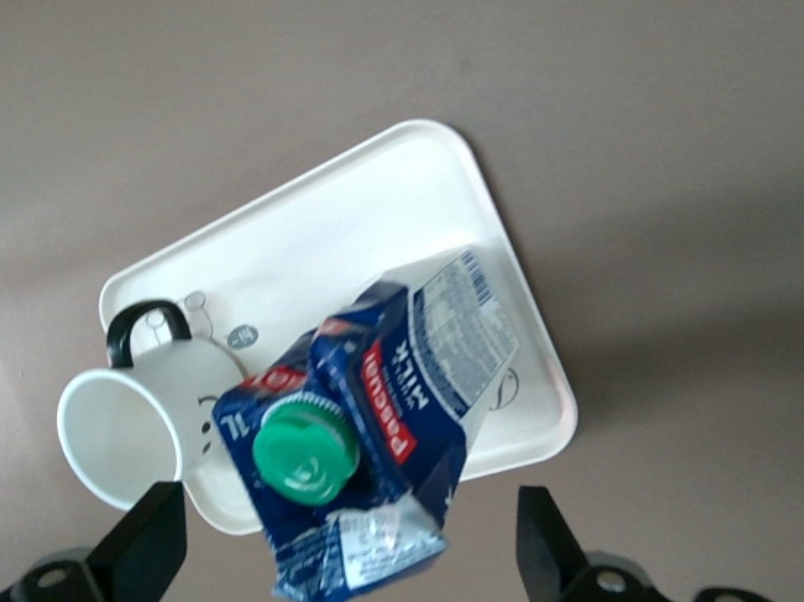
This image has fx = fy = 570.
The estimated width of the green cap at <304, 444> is 32 millimeters.
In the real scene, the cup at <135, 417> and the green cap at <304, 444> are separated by 286 millimeters, point to point.
